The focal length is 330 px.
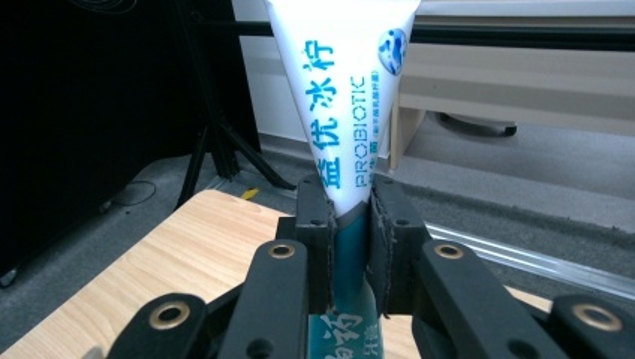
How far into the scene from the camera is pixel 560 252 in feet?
3.588

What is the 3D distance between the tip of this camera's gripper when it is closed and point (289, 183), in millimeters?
1450

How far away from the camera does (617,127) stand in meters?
1.025

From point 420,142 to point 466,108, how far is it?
1.543 feet

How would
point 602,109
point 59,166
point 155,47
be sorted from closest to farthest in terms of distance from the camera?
point 602,109, point 59,166, point 155,47

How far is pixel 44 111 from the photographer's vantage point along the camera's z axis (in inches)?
43.99

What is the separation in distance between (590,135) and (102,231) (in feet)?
7.733

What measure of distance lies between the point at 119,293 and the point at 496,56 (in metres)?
1.217

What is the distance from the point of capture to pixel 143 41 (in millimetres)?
1336

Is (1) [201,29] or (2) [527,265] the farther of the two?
(1) [201,29]

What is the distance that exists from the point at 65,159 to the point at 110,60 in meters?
0.416

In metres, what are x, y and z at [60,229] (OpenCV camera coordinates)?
(-1.032, 0.203, 1.300)

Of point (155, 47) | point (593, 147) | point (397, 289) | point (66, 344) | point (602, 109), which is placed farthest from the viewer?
point (593, 147)

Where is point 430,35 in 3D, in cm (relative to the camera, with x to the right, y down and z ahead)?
(29.0, -36.9, 82.8)

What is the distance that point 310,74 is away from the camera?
0.079 meters

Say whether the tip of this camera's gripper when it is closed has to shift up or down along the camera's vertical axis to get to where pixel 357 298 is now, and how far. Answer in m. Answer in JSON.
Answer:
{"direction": "down", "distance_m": 0.029}

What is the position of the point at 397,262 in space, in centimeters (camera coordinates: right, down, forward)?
(1.9, 2.0, 7.7)

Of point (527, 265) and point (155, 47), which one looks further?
point (155, 47)

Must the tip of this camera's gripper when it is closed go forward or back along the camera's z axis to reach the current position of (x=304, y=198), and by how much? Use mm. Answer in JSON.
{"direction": "back", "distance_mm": 23}

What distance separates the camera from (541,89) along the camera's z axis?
42.13 inches

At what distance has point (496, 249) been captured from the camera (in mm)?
1123

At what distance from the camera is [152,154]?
5.118 ft

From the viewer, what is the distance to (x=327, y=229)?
0.251 feet

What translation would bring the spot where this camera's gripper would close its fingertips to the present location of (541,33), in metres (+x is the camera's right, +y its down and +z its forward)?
(0.483, -0.326, 0.595)

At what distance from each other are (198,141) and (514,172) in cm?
141.7

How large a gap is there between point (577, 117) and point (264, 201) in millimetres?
1225

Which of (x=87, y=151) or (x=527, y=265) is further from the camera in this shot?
(x=87, y=151)
